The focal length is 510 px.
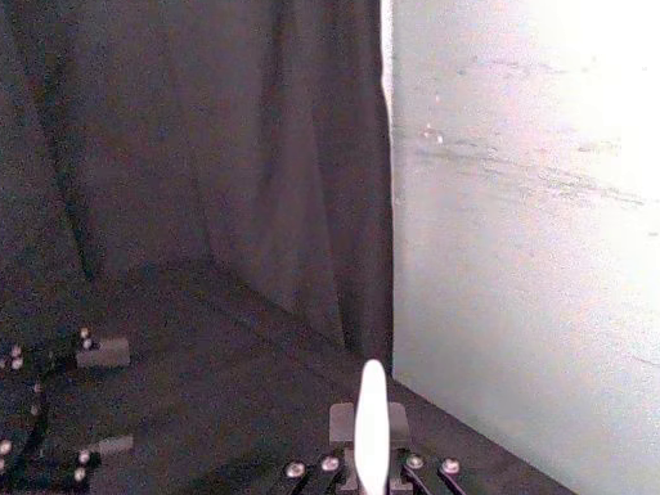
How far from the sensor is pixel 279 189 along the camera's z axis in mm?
831

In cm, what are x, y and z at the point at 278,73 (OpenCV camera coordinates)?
(-7.9, -26.6, 76.6)

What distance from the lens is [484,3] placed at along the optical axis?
0.642 m

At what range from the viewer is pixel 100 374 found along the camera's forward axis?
541mm

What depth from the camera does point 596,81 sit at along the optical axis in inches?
22.22

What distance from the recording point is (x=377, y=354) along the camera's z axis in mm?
943

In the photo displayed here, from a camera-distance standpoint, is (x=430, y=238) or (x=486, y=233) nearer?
(x=486, y=233)

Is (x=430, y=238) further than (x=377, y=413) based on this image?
Yes

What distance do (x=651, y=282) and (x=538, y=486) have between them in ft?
1.059

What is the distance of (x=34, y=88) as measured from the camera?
643mm

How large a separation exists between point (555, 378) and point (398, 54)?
1.741 feet

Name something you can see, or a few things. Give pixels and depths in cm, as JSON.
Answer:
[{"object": "spoon handle", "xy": [371, 436], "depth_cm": 14.1}]

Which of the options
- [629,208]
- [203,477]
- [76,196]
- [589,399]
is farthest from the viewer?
[76,196]

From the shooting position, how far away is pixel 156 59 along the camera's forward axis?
0.702 metres

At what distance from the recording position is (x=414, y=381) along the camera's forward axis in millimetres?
940

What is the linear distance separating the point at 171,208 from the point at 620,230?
62.6 cm

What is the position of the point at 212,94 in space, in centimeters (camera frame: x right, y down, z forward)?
(-17.5, -22.9, 74.8)

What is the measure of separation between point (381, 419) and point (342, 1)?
72.1cm
